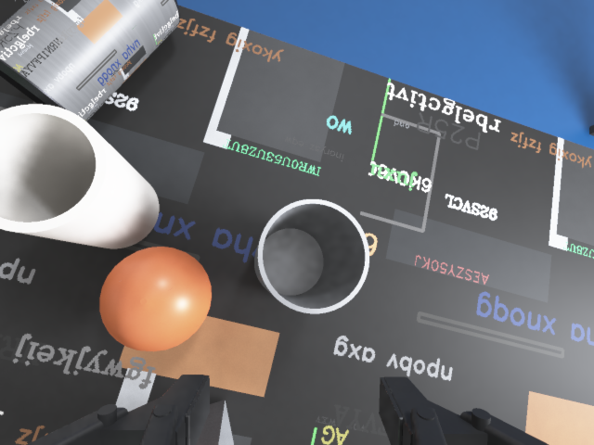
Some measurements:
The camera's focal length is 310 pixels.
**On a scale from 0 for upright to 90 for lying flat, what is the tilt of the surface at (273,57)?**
90 degrees

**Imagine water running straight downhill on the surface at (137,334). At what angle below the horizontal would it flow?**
35 degrees

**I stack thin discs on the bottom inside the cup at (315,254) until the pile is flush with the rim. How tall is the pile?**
9 cm

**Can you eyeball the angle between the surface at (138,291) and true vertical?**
80 degrees

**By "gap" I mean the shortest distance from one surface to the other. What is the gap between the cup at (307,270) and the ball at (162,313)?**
3 cm

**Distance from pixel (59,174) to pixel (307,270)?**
18 cm

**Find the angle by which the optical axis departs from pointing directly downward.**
13 degrees

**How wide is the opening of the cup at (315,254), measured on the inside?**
6 cm

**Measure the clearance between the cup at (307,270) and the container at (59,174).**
8 cm

